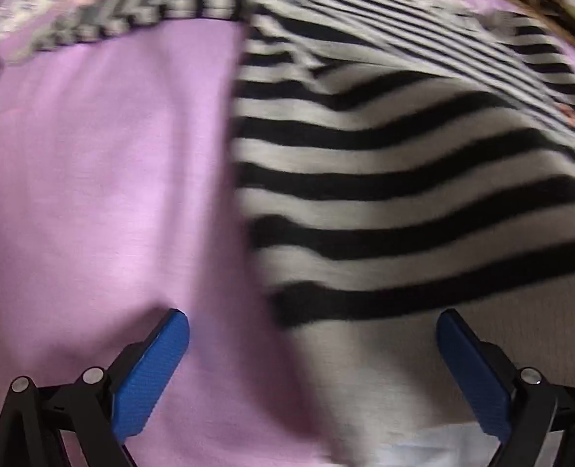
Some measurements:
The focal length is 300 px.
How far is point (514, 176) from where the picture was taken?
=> Looks like 3.8 inches.
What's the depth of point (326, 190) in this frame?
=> Looks like 5.0 inches.
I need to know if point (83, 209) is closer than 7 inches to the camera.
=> yep
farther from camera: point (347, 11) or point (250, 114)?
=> The farther one is point (347, 11).
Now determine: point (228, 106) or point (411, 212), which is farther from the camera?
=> Point (228, 106) is deeper.
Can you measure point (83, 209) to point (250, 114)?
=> I get 3.6 inches.
